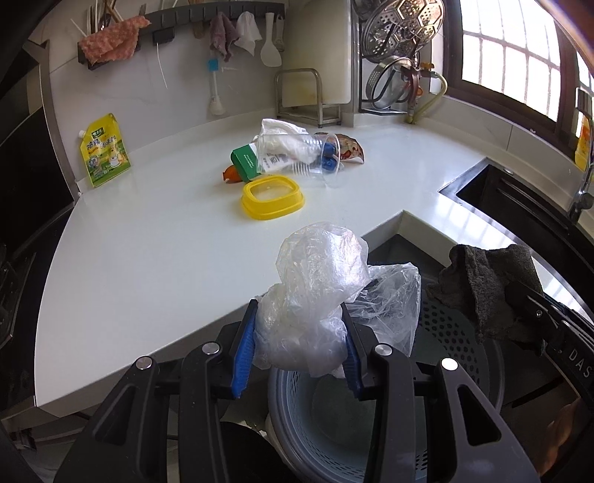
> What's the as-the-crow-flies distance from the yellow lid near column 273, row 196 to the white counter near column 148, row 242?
It comes to 162 mm.
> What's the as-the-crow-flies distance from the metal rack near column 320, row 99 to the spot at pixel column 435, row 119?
It comes to 446 mm.
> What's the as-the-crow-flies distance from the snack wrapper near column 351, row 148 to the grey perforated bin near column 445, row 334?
It comes to 321 mm.
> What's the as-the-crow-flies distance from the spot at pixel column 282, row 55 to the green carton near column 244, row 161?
It comes to 537 mm.
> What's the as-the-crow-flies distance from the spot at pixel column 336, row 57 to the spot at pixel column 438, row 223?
It comes to 466 mm.
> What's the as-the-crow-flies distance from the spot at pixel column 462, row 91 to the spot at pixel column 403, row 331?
It comes to 937 mm.
